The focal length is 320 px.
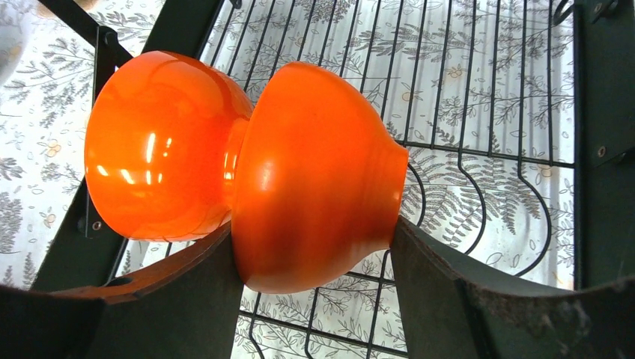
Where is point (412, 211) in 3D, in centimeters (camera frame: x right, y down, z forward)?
(6.3, 1.9, 22.4)

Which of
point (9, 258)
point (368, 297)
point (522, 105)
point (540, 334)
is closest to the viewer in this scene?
point (540, 334)

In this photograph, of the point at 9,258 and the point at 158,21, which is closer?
the point at 158,21

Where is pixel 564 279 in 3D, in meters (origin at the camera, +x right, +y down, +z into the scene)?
(0.150, 0.059, 0.197)

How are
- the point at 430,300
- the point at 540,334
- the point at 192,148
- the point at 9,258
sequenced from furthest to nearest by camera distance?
the point at 9,258 → the point at 192,148 → the point at 430,300 → the point at 540,334

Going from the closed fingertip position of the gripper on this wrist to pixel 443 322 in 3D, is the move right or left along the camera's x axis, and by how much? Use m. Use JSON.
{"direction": "right", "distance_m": 0.032}

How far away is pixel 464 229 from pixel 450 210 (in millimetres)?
15

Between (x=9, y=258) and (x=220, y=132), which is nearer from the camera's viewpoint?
(x=220, y=132)

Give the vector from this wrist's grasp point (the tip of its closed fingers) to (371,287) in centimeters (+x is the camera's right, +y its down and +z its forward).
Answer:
(3.4, 5.0, 6.3)

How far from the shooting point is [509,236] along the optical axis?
0.21 metres

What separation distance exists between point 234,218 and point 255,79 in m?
0.20

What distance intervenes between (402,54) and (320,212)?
7.95 inches

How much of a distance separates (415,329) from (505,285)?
0.148 ft

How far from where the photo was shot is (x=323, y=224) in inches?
4.50

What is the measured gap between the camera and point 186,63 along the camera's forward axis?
15.9cm

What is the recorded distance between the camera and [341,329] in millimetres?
207

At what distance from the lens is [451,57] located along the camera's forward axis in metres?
0.26

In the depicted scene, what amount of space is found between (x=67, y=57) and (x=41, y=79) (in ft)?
0.11

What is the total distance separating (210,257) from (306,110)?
0.06 metres

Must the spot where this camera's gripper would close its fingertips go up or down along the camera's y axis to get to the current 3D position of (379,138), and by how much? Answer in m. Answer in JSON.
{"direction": "up", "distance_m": 0.036}

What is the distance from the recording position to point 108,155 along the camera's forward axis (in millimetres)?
138

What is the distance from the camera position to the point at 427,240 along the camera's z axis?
108mm

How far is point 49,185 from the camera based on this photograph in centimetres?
27.6

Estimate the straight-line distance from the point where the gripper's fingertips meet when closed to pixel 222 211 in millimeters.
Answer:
49

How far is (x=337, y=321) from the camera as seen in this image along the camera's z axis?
20.9 centimetres

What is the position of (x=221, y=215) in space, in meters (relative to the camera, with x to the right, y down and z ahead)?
(-0.050, 0.016, 0.163)

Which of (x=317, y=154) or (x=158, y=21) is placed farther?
(x=158, y=21)
